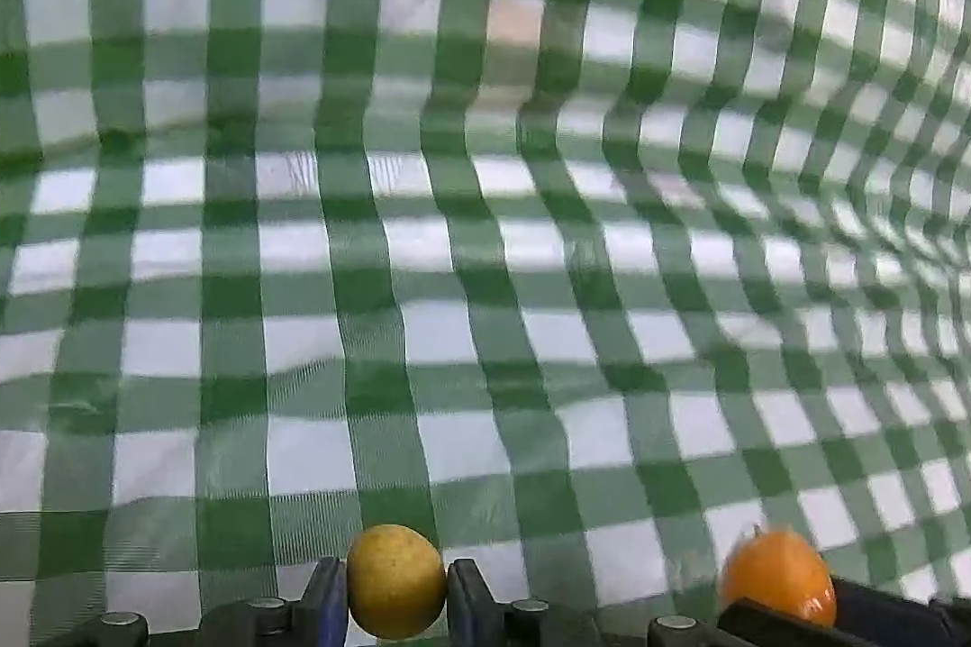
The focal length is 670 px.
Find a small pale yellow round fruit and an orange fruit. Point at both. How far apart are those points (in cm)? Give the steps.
Small pale yellow round fruit: pixel (396, 569), depth ≈ 14.2 cm
Orange fruit: pixel (776, 569), depth ≈ 16.1 cm
Difference across the image ≈ 10.5 cm
Depth difference = 16.1 - 14.2 = 1.9 cm
Distance = √(difference across the image² + depth difference²) = √(10.5² + 1.9²) = 10.7 cm
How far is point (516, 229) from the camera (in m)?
0.35
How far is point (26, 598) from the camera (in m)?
0.20
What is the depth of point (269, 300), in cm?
29.7
